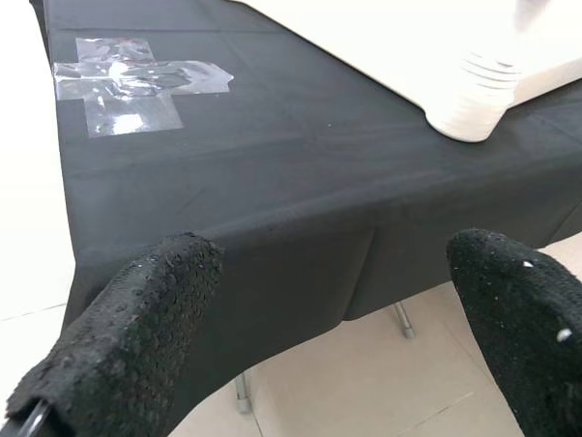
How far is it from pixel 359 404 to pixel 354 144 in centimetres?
71.4

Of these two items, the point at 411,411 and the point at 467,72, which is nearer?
the point at 467,72

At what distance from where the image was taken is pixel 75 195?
8.16 inches

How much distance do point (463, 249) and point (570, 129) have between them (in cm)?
34.5

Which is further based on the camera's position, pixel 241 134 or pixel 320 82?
pixel 320 82

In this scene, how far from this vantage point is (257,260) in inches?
8.60

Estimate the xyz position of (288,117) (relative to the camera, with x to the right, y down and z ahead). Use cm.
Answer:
(-0.2, -7.6, 29.2)

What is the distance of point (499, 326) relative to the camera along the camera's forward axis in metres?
0.078

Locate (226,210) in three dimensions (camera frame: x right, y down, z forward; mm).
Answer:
(-35, -4, 215)

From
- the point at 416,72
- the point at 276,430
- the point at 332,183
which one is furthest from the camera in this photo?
the point at 276,430

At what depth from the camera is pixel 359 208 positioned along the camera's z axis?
0.236m

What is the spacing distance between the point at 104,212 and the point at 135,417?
160 millimetres

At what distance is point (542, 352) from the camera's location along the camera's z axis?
6.5 centimetres

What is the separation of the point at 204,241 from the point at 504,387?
0.239 ft

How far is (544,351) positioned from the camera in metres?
0.065

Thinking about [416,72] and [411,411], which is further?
[411,411]

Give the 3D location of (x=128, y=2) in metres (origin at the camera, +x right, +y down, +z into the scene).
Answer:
(-0.179, -0.238, 0.428)

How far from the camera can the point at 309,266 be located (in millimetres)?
241

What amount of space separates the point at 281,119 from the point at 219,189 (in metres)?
0.091

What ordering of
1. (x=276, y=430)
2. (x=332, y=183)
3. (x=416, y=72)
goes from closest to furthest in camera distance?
1. (x=332, y=183)
2. (x=416, y=72)
3. (x=276, y=430)

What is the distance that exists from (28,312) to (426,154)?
0.899 meters

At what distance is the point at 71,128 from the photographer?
24.8cm

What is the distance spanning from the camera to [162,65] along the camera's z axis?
1.075ft
